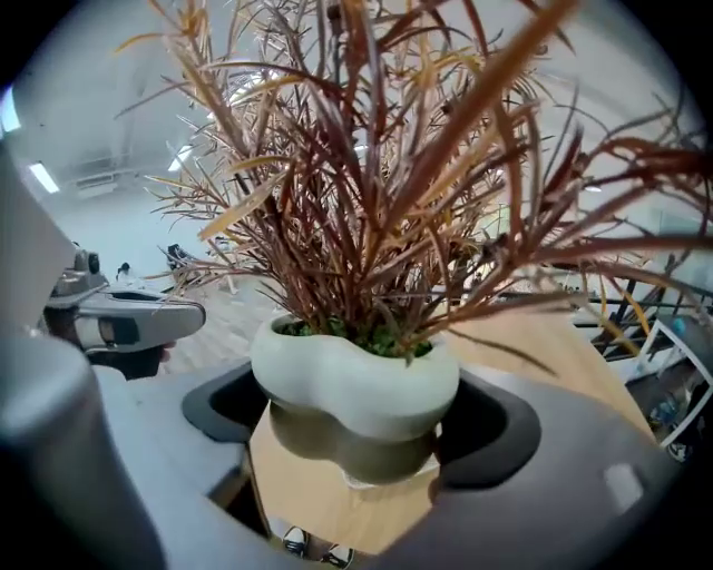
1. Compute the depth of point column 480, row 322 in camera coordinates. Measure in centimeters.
56.3 cm
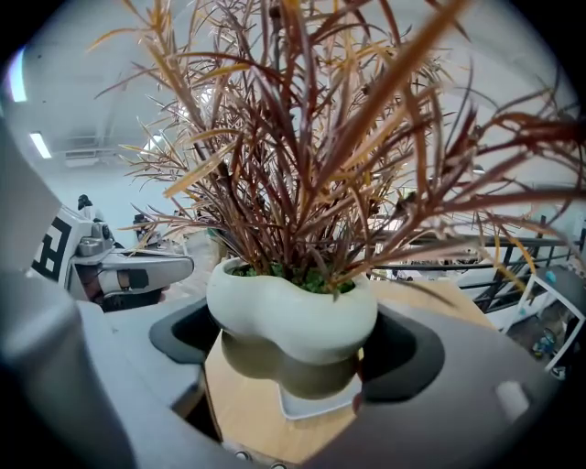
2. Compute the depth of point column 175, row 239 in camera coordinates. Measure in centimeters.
253.9 cm
